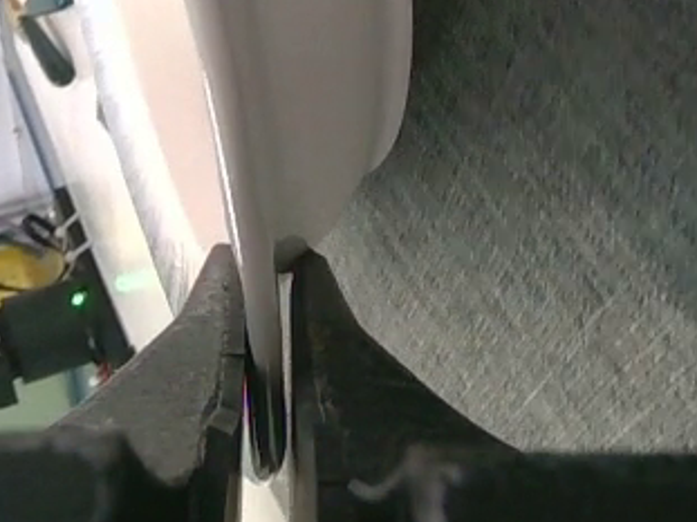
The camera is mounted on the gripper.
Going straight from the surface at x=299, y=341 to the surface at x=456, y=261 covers 0.07 m.
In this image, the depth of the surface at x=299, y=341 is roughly 0.11 m.
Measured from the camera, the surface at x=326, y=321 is 0.11 m away.
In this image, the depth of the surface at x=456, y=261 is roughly 0.18 m.
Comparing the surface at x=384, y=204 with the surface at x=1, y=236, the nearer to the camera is the surface at x=384, y=204.
